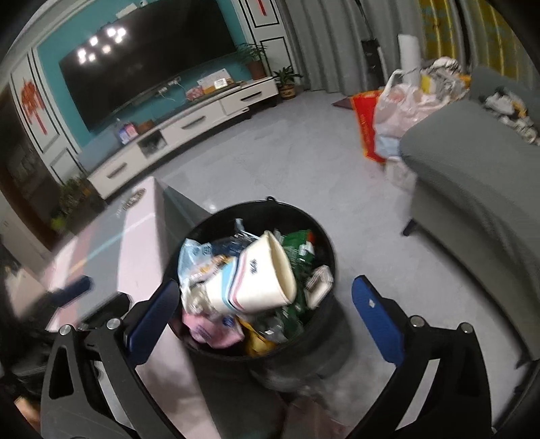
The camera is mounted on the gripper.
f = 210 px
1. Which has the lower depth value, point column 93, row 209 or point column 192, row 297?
point column 192, row 297
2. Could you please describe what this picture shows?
The picture shows a living room seen from above a round black bin full of crumpled wrappers and other rubbish, with dark gripper fingers in the foreground, a wall-mounted television over a white cabinet on the left, and a grey sofa on the right.
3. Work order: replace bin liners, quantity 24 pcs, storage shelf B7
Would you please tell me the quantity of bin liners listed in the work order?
The work order lists 24 pcs of bin liners.
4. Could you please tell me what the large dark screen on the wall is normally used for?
It is normally used for watching programmes and videos.
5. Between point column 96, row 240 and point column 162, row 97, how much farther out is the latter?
116.5 cm
